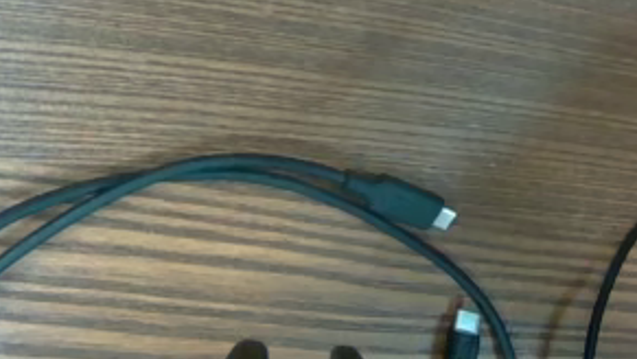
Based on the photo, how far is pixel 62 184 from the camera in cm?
19.7

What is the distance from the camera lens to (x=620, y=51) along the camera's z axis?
0.246m

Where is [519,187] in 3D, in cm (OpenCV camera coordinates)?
(6.8, 0.2, 24.1)

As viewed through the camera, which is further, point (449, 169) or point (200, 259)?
point (449, 169)

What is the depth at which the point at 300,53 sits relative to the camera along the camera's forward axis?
212 millimetres

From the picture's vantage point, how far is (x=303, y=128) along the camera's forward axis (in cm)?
21.6

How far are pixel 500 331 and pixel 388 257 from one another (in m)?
0.049

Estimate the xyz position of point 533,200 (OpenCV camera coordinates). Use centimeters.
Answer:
(7.3, 0.7, 24.4)

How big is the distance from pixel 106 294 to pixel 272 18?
9.3cm

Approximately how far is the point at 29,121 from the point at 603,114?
18.7 centimetres

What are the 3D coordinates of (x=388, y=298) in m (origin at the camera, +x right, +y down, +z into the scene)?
(0.022, 0.038, 0.232)

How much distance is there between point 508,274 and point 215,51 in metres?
0.124

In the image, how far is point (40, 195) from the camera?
194 millimetres

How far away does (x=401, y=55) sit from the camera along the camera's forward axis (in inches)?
8.74

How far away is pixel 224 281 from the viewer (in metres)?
0.215

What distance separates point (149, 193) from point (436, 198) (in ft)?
0.288

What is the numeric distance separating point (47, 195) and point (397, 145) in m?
0.105

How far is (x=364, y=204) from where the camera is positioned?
0.223 meters

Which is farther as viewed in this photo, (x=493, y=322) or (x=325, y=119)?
(x=493, y=322)

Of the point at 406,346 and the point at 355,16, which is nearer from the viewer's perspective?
the point at 355,16

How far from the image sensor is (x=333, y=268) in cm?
22.5
